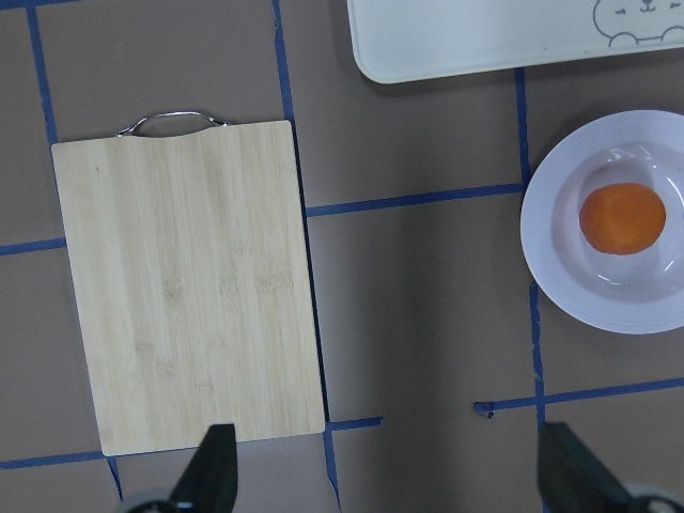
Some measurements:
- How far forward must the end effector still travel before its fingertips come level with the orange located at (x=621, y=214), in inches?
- 12.6 in.
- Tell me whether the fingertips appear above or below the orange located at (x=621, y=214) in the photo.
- Below.
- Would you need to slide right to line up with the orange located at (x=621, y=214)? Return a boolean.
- True
